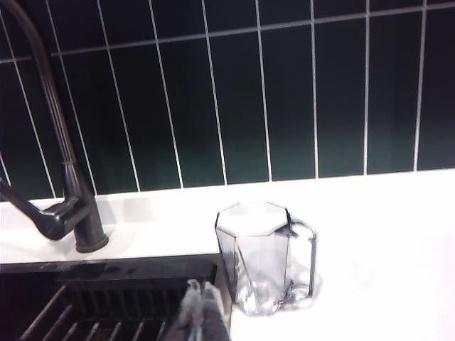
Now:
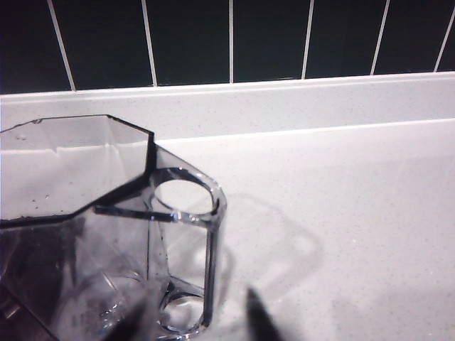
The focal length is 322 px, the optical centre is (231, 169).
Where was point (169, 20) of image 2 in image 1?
[280, 146]
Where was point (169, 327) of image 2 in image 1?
[291, 301]
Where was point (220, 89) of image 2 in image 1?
[310, 182]
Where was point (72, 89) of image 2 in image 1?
[225, 184]
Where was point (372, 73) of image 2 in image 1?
[415, 170]
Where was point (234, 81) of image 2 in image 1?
[318, 177]
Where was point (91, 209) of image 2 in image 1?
[273, 230]
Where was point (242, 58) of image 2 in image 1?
[323, 164]
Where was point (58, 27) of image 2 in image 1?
[223, 153]
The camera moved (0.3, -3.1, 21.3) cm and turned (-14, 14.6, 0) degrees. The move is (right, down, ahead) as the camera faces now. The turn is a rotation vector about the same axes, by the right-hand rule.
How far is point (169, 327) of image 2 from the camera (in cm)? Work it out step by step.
Match in image 1: (291, 301)
Lens distortion: small
Corrected for the turn = (291, 301) rotated by (14, -14.6, 0) degrees = (207, 214)
Disparity in y = 214 - 327 = -113 px
Pixels from centre = 214 - 169 = 45 px
Depth = (focal length * move down - pixels from centre * move ahead) / disparity = (322 * (-3.1) - 45 * 21.3) / (-113) = (-998.2 - 958.5) / (-113) = -1956.7 / (-113) = 17.3 cm
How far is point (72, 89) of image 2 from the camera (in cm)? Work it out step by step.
Match in image 1: (225, 184)
Lens distortion: small
Corrected for the turn = (225, 184) rotated by (14, -14.6, 0) degrees = (139, 103)
Disparity in x = 139 - 72 = 67 px
Pixels from centre = 139 - 231 = -92 px
Depth = (focal length * move right - pixels from centre * move ahead) / disparity = (322 * 0.3 - (-92) * 21.3) / 67 = (96.6 - (-1959.6)) / 67 = 2056.2 / 67 = 30.7 cm
